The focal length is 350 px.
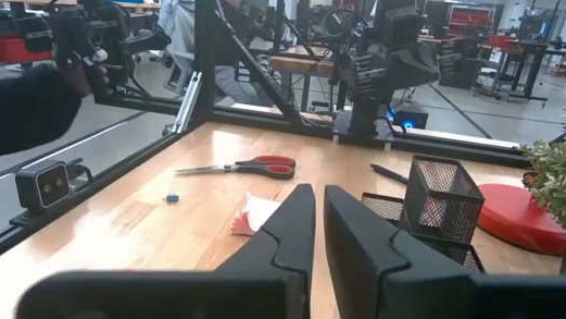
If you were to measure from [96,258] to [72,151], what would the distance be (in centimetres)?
260.5

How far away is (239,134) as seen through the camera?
2.429ft

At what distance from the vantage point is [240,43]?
0.743 metres

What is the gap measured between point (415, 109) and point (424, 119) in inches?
3.89

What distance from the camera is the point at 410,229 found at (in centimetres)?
38.9

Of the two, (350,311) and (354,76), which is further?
(354,76)

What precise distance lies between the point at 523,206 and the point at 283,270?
0.534 m

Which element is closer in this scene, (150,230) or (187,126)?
(150,230)

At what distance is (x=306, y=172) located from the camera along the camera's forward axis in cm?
58.7

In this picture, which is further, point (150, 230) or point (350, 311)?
point (150, 230)

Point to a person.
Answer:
(2, 103)

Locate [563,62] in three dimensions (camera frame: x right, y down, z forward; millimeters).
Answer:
(3365, -1160, 4116)

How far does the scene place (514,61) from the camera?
13.586 ft

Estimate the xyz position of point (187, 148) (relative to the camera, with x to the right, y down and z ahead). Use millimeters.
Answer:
(-175, -20, 644)

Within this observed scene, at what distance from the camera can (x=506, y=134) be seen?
3185mm

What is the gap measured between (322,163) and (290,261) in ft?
1.867

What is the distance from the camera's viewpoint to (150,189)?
1.595 feet

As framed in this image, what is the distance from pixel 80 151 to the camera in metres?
2.565
